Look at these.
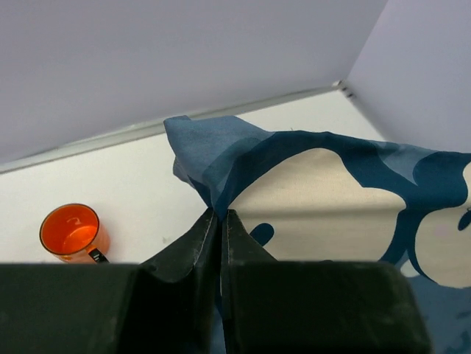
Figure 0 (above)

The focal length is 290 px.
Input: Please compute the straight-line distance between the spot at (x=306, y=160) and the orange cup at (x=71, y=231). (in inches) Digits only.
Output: 19.2
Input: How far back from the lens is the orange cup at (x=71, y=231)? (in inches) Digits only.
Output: 20.0
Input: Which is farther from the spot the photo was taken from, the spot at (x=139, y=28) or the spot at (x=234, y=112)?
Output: spot at (x=234, y=112)
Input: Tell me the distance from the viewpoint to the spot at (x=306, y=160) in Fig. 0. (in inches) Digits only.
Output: 6.5
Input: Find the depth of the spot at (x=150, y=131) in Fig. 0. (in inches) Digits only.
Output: 27.1
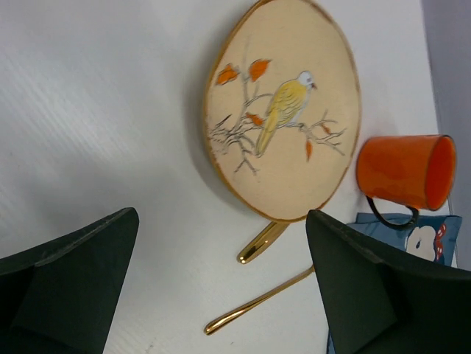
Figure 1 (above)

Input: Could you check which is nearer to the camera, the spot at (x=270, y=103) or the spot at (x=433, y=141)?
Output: spot at (x=270, y=103)
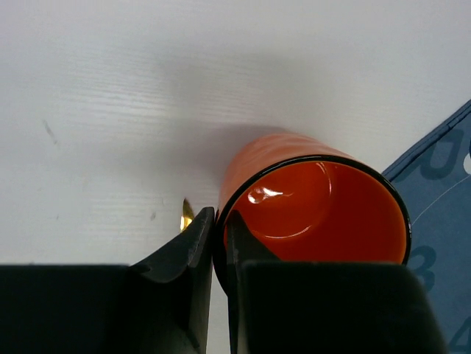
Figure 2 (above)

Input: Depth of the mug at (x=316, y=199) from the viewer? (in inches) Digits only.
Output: 7.8
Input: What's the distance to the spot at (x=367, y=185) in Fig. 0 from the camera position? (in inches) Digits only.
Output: 7.0
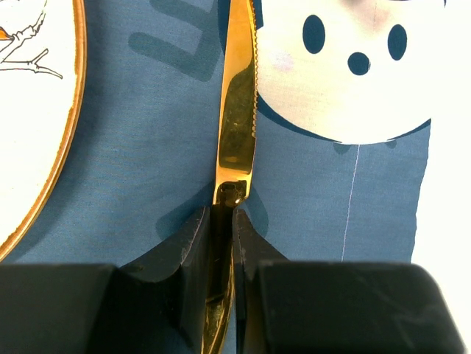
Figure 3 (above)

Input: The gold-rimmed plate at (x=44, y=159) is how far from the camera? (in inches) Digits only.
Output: 4.4
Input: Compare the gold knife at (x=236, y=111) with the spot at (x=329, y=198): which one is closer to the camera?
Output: gold knife at (x=236, y=111)
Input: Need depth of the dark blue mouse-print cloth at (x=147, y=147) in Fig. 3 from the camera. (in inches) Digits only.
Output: 5.4
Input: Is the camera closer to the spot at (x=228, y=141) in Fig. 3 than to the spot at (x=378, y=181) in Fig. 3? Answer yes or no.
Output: yes
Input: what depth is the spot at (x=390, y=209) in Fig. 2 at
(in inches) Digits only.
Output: 5.2
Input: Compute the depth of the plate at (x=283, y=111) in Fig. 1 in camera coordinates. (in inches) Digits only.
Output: 10.7
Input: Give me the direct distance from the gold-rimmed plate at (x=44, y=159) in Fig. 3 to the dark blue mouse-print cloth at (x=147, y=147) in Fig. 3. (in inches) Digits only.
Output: 1.7
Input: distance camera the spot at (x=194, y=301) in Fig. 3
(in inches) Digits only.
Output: 3.6
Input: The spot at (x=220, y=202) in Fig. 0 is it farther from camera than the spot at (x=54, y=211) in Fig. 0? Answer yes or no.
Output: no
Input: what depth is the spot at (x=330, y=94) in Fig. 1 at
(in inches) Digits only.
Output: 12.0
